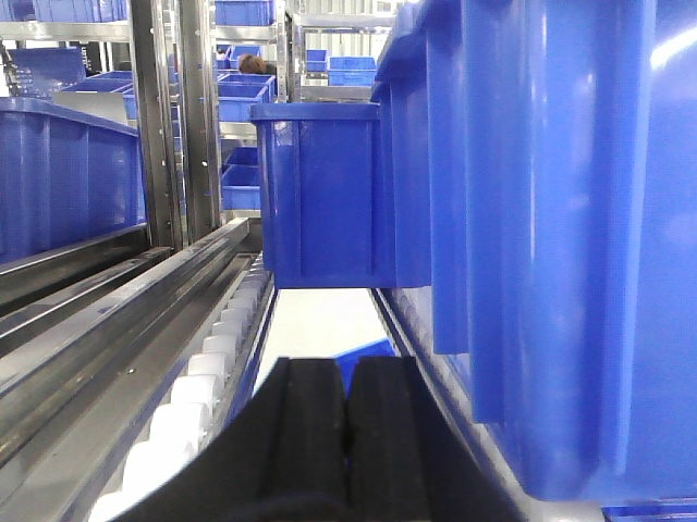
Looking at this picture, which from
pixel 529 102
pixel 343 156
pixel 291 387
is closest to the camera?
pixel 291 387

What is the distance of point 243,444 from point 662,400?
154 mm

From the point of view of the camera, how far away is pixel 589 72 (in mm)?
153

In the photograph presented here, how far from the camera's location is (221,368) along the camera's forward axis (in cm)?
37.1

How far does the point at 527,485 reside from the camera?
0.626ft

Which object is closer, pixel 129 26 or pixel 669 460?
pixel 669 460

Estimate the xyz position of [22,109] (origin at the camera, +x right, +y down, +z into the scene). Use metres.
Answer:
(-0.308, -0.129, 0.537)

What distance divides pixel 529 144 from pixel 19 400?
11.41 inches

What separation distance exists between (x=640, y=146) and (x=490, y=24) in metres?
0.067

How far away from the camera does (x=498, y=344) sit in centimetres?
20.5

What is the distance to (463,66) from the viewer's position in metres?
0.202

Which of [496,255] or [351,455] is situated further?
[496,255]

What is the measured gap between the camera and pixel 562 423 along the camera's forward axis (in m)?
0.177

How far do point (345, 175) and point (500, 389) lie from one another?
0.344 meters

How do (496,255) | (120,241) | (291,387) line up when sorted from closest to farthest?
1. (291,387)
2. (496,255)
3. (120,241)

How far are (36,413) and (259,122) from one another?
30.8 cm

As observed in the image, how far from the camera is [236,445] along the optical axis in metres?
0.081

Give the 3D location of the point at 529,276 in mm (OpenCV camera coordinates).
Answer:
(62, 12, 172)

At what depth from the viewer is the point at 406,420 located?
0.088 meters

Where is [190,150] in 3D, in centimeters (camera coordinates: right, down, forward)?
(-23.2, -14.4, 86.9)

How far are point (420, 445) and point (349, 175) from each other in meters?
0.454

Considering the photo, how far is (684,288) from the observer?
169 millimetres

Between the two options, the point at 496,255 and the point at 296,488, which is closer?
the point at 296,488
